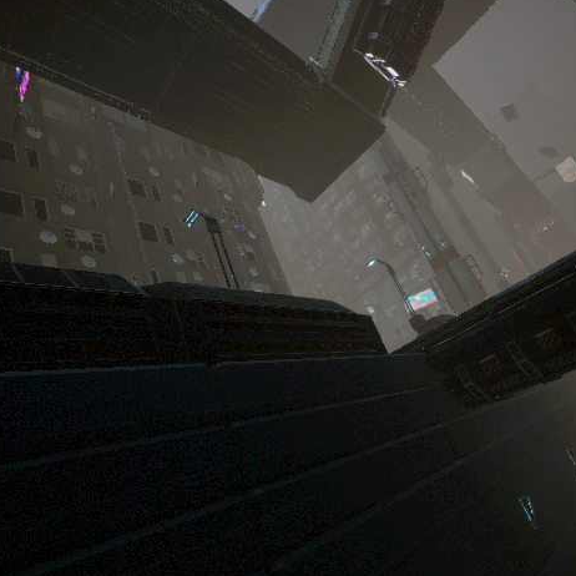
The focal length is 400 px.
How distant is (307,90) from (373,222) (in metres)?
39.3

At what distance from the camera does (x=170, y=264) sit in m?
20.4

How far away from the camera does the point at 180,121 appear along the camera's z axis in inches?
760

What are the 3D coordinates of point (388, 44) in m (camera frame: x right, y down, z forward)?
(4.53, -10.86, 19.45)

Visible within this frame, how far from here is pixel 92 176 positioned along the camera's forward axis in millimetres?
22501

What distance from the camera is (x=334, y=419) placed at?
688 cm

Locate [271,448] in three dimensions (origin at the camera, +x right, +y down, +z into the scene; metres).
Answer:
(-0.25, 2.36, 5.61)

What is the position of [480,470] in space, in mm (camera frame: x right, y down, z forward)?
(4687, 4469, 9309)

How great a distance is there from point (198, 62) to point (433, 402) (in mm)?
15808

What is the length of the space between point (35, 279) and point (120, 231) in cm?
1619

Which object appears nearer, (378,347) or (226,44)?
(378,347)

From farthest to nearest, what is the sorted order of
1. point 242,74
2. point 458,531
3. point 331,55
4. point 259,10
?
point 259,10
point 331,55
point 242,74
point 458,531

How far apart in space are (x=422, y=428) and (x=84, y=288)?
7.63m

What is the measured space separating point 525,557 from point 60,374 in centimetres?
1084

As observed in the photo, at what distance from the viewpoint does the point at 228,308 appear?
742cm

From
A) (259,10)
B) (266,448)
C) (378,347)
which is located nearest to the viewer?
(266,448)

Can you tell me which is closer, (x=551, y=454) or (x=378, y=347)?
(x=378, y=347)

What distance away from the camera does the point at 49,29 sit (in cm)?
1451

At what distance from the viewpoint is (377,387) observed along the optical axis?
837cm

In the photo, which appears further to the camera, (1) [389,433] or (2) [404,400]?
(2) [404,400]

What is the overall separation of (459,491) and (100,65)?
1838 centimetres

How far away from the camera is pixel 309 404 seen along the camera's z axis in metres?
6.99

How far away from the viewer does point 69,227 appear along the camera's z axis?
64.4 ft
